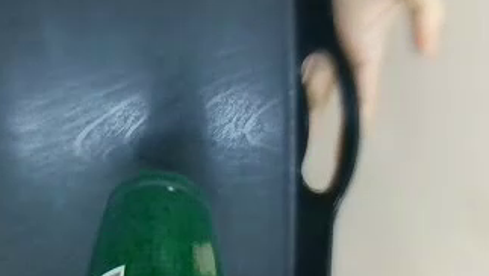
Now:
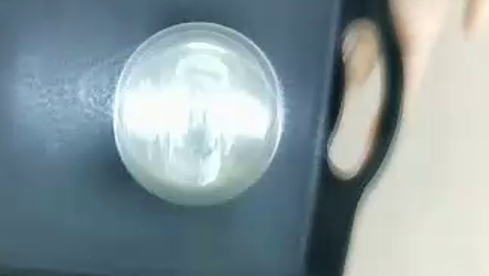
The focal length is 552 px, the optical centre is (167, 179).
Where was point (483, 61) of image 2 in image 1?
[451, 4]
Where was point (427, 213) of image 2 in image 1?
[420, 157]
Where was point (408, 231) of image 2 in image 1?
[404, 177]
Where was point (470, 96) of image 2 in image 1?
[443, 39]
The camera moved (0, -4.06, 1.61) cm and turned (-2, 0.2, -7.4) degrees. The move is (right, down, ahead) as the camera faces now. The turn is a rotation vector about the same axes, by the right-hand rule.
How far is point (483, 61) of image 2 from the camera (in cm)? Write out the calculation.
In image 1: (451, 4)
Lens distortion: too large to triangulate
Estimated depth ≈ 46.2 cm
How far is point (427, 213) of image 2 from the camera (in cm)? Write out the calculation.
In image 1: (420, 157)
Lens distortion: too large to triangulate
Estimated depth ≈ 50.1 cm
